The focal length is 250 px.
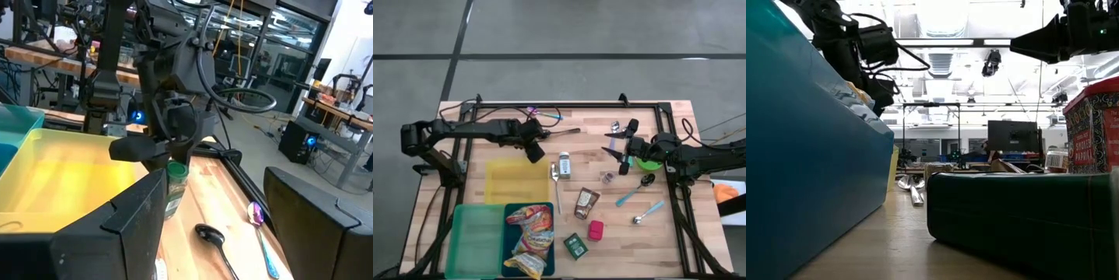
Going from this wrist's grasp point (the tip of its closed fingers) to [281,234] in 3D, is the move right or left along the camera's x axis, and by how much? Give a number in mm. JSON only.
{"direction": "right", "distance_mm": 22}

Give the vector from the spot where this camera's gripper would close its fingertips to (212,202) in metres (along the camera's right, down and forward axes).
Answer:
(0.042, 0.117, 0.439)

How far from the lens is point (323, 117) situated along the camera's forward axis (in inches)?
137.07

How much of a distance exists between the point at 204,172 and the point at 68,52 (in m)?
1.38

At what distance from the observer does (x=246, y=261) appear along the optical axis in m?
0.42

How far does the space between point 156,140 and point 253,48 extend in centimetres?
458.8

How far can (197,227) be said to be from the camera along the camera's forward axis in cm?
45.0

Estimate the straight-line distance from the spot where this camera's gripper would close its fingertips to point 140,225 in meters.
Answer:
0.05

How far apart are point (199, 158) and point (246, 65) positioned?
13.699ft

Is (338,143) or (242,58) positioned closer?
(338,143)

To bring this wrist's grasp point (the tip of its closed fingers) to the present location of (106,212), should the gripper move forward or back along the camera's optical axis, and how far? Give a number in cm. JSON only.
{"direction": "back", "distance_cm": 4.0}

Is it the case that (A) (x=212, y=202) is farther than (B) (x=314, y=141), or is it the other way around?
(B) (x=314, y=141)

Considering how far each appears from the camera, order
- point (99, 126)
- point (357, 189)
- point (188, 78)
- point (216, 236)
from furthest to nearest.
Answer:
point (357, 189), point (99, 126), point (216, 236), point (188, 78)

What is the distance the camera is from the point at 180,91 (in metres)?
0.32

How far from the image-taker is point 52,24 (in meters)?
2.19

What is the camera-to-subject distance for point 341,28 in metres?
4.51

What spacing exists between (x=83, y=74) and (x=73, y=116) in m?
0.82

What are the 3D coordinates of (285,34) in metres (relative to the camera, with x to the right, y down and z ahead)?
(1.946, -2.065, 4.861)

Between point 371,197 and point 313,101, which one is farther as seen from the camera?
point 313,101

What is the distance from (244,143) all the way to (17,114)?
10.943 ft

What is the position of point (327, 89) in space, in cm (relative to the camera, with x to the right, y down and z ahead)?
(197.5, -71.2, 344.4)

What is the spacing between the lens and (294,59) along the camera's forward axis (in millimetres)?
5029

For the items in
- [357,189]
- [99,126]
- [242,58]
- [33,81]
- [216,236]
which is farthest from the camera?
[242,58]

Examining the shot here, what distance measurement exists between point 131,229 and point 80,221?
0.01 meters

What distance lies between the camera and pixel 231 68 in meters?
4.50

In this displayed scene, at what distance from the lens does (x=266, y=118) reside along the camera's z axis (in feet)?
17.47

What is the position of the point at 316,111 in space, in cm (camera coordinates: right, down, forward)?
(185.5, -40.4, 351.9)
